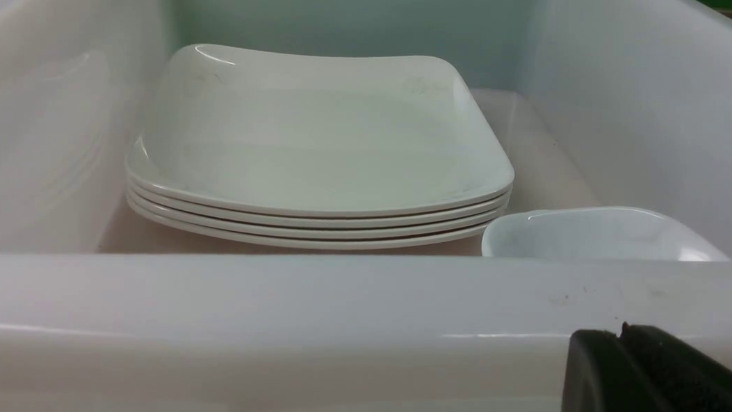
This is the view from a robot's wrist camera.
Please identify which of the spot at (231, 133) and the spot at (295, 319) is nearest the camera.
The spot at (295, 319).

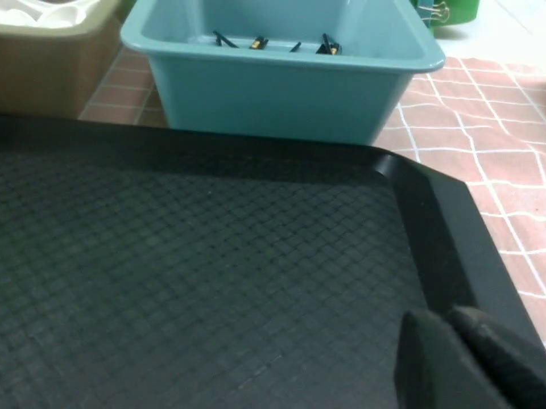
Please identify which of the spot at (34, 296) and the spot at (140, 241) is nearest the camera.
The spot at (34, 296).

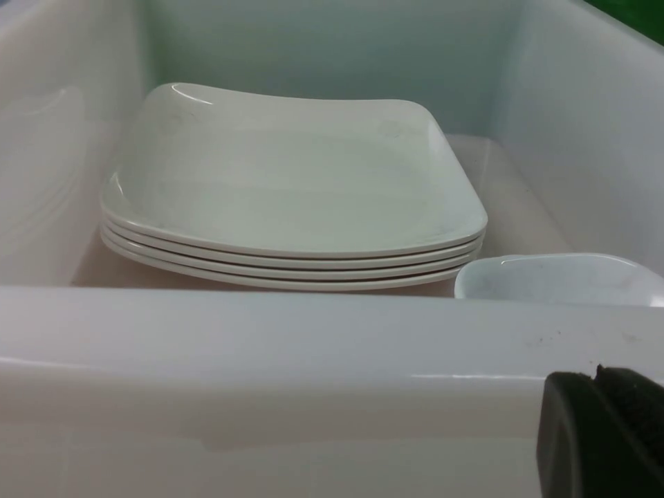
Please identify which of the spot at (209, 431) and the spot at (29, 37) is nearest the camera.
The spot at (209, 431).

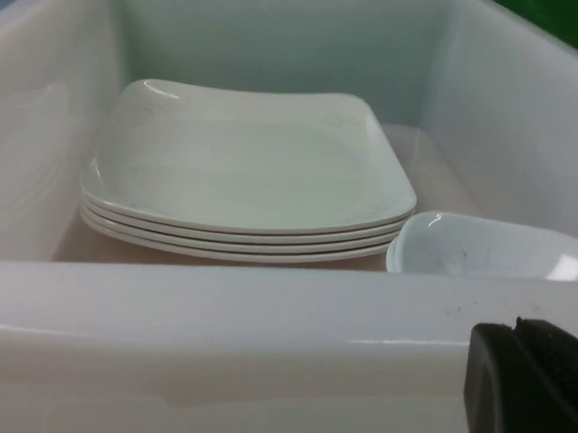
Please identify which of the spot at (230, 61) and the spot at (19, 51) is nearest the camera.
The spot at (19, 51).

